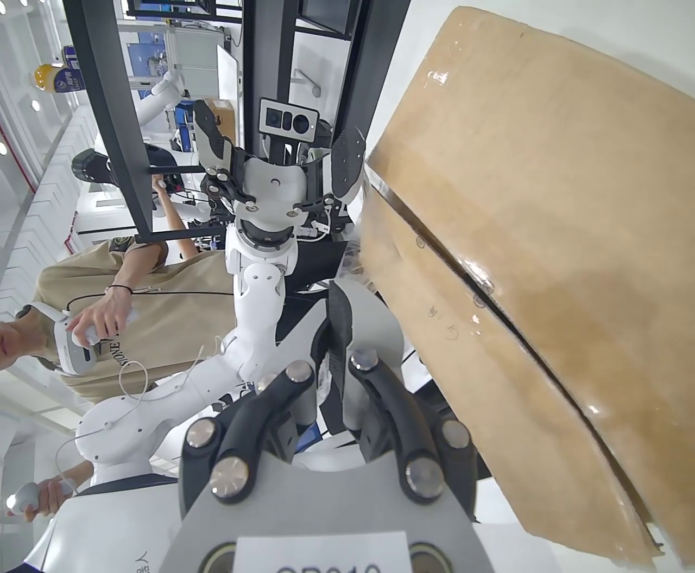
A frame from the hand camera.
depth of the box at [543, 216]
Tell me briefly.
143 mm from the camera.
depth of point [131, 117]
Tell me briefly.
609 mm from the camera.
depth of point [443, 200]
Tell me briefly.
204 mm from the camera.
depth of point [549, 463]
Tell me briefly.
164 mm from the camera.
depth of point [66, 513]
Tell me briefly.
311 mm from the camera.
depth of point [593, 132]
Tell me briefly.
114 mm from the camera.
